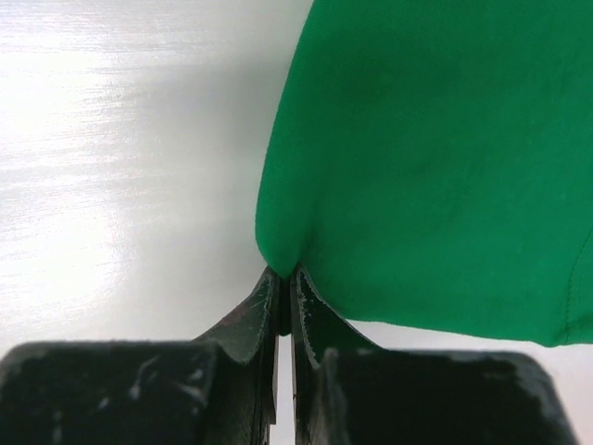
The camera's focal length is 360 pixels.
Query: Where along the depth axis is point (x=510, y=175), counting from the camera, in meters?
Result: 0.16 meters
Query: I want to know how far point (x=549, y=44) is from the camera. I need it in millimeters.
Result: 136 millimeters
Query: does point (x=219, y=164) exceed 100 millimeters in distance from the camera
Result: Yes
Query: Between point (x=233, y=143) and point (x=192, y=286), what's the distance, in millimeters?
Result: 58 millimeters
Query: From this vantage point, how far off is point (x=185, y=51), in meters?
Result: 0.12 meters
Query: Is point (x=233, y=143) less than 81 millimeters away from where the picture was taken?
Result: No
